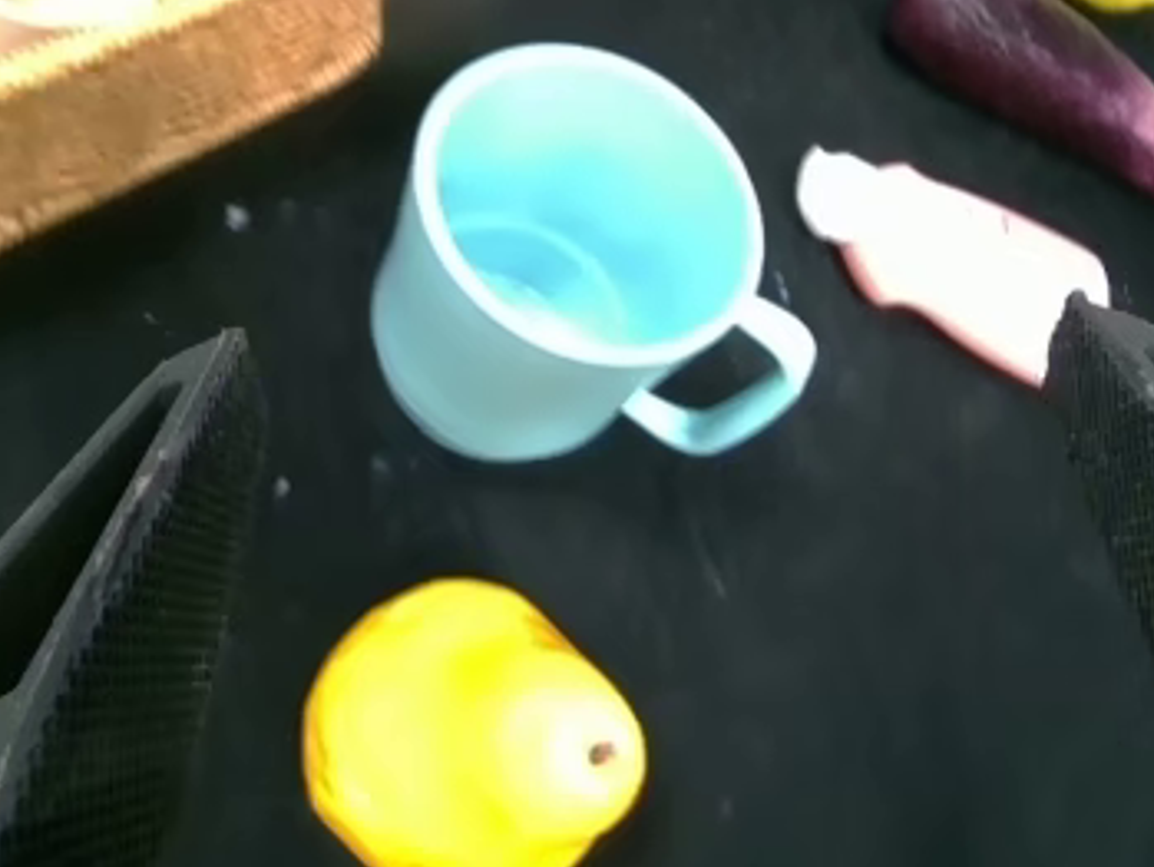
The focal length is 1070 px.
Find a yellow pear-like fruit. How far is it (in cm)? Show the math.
Pixel: (474, 742)
Endpoints: (357, 853), (567, 643)
Apparent span = √((567 - 357)² + (853 - 643)²) = 297 px
Physical span ≈ 6.4 cm
Distance from the camera = focal length · physical span / apparent span = 1070 · 6.4 / 297 = 23.1 cm
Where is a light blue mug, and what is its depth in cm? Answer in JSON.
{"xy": [577, 246], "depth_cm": 30.5}
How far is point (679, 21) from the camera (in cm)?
39.3
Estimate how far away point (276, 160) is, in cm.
31.6
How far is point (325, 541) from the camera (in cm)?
28.1
